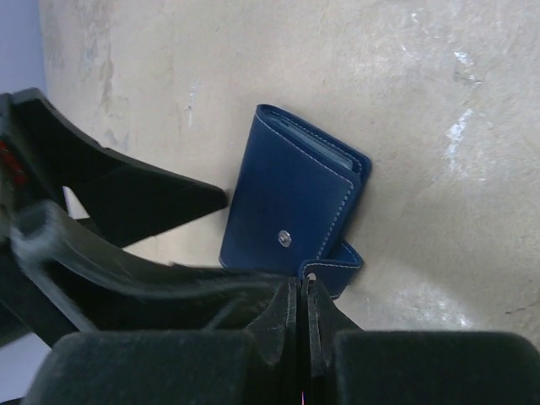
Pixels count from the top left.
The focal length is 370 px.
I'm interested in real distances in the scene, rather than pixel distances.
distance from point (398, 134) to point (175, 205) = 0.147 m.
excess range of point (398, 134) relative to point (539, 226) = 0.038 m.
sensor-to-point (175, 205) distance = 0.240 m.
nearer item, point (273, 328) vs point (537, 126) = Point (273, 328).
